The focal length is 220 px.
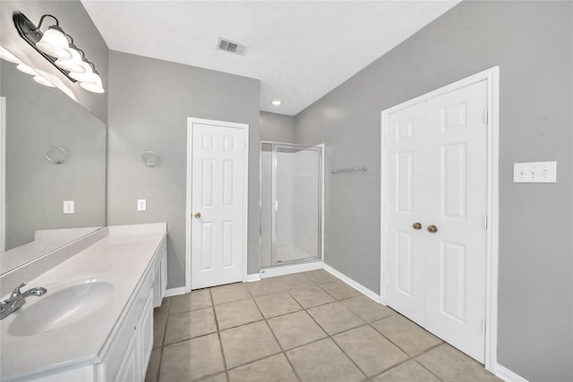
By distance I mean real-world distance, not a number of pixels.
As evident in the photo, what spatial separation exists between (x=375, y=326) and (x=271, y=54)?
114 inches

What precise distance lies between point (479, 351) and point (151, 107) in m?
3.64

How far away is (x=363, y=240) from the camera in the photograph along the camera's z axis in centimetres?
262

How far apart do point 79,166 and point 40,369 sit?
5.39 ft

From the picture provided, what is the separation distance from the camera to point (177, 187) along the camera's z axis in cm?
254

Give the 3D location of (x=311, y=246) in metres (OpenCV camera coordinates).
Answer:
(0.40, 0.90, 3.55)

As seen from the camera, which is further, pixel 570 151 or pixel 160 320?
pixel 160 320

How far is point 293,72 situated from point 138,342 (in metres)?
2.91

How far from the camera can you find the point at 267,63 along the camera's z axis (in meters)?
2.53

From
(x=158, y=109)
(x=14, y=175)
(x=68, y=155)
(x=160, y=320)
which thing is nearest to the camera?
(x=14, y=175)

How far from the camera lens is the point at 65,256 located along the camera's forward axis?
1473 mm

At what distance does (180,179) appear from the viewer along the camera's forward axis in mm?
2551

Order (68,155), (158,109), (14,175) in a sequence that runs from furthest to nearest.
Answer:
(158,109), (68,155), (14,175)

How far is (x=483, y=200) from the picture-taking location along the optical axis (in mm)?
1532

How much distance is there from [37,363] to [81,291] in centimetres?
61

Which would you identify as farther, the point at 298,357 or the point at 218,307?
the point at 218,307

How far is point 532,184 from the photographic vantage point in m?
1.31

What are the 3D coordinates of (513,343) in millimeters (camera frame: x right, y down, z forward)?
(1439, 971, 1391)

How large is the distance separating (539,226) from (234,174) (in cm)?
265

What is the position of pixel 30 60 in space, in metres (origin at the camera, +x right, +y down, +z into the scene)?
(-1.45, -0.74, 1.24)

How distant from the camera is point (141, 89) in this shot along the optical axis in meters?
2.40

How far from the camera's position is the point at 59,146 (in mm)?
1488

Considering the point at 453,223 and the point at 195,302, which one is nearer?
the point at 453,223
